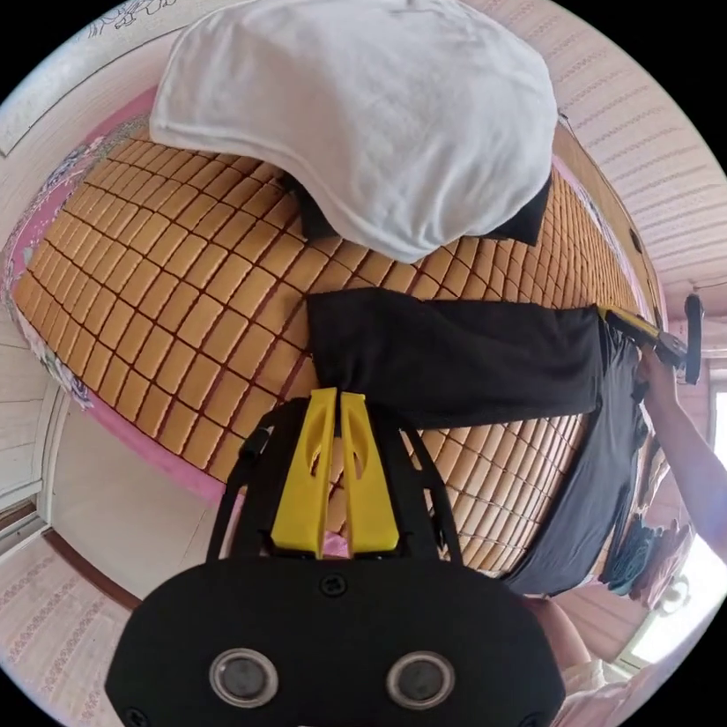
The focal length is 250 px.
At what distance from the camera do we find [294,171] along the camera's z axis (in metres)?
0.16

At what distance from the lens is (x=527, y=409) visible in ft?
0.98

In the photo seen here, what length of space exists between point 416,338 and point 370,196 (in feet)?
0.46

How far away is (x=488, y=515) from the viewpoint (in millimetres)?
274

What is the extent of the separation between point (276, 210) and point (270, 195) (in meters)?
0.02

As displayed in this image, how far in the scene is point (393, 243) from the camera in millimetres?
187

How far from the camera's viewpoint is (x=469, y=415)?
0.873 ft

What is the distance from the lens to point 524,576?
300mm

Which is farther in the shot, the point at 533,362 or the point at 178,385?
the point at 533,362

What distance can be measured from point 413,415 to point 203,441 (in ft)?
0.67

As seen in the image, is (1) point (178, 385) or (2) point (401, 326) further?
(2) point (401, 326)

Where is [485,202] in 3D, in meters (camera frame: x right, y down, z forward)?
(0.089, -0.117, 0.147)

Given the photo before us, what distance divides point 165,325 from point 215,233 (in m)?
0.10

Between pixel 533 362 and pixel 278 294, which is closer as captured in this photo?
pixel 278 294

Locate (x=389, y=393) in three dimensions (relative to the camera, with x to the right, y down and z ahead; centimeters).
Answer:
(2.5, 2.9, 23.8)

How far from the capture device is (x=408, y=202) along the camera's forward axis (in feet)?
0.51

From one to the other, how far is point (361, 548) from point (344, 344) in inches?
7.39

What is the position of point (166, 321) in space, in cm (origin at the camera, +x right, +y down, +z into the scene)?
(-18.3, -4.5, 18.7)

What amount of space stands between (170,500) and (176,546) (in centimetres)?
5.9

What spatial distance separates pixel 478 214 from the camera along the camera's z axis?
15.6 cm

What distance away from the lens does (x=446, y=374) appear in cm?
25.6
